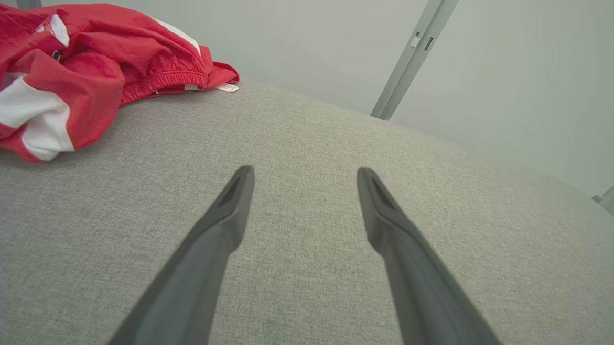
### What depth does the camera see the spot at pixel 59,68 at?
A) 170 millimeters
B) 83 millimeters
A) 170 millimeters

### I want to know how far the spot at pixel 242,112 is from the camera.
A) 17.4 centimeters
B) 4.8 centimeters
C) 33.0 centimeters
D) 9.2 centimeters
C) 33.0 centimeters

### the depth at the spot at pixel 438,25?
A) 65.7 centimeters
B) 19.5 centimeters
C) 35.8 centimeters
A) 65.7 centimeters

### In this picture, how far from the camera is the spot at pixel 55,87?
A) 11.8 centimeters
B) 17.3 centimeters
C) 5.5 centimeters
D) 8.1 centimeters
B) 17.3 centimeters

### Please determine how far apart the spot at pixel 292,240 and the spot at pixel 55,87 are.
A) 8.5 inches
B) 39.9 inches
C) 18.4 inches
A) 8.5 inches

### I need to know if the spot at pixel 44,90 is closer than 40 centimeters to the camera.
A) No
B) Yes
B) Yes

